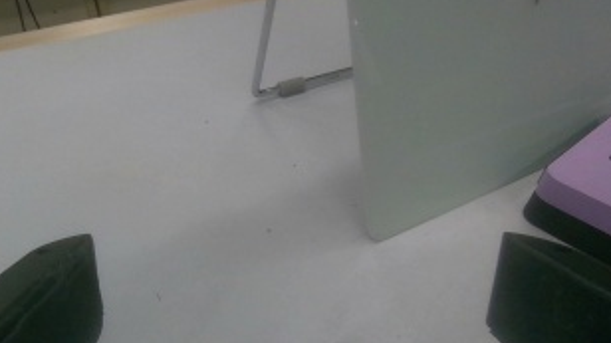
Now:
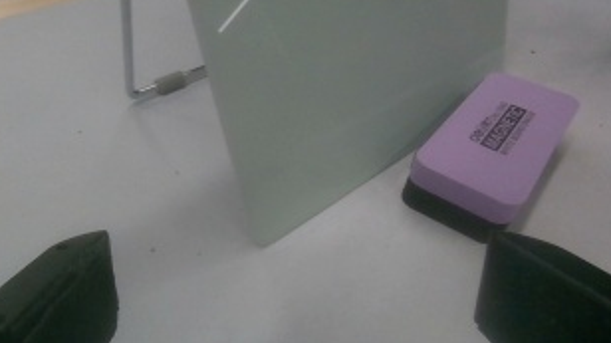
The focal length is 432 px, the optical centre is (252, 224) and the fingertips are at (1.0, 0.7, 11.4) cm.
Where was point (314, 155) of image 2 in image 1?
[440, 157]
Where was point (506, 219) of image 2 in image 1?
out of view
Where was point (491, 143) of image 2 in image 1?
out of view
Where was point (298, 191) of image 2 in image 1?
[419, 191]
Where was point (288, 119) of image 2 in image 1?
[421, 119]
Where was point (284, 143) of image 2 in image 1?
[414, 142]
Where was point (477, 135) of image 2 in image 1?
out of view
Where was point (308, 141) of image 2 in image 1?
[437, 143]
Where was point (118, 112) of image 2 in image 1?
[241, 107]
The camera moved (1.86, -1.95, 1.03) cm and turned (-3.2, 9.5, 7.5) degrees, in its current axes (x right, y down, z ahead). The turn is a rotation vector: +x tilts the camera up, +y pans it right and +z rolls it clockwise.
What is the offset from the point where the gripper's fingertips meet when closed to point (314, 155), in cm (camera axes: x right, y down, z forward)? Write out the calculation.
Match in image 1: (440, 157)
Lens distortion: small
Without the rotation = (440, 157) rotated by (3.2, -9.5, -7.5) degrees = (350, 118)
Shift in y = 118 - 155 = -37 px
Pixels from centre = 118 - 224 = -106 px
Depth = (focal length × move down - pixels from centre × move ahead) / shift = (432 × (-1.95) - (-106) × 1.03) / (-37) = (-842.4 - (-109.18)) / (-37) = -733.22 / (-37) = 19.8 cm
Right of the camera = (x - centre x) × depth / focal length = (314 - 252) × 19.8 / 432 = 2.8 cm
Down from the camera = (y - centre y) × depth / focal length = (155 - 224) × 19.8 / 432 = -3.2 cm
Offset = (right, down, depth) - fingertips = (2.8, -3.2, 19.8) - (1.0, 0.7, 11.4) = (1.8, -3.9, 8.4) cm
Between the fingers? no
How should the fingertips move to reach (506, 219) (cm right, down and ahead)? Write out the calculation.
Match in image 1: out of view, so can't triangulate
Depth ≈ 18.8 cm
Right of the camera = (x - centre x) × depth / focal length = (506 - 252) × 18.8 / 432 = 11.1 cm
Down from the camera = (y - centre y) × depth / focal length = (219 - 224) × 18.8 / 432 = -0.2 cm
Offset = (right, down, depth) - fingertips = (11.1, -0.2, 18.8) - (1.0, 0.7, 11.4) = (10.1, -0.9, 7.4) cm
Between the fingers? no
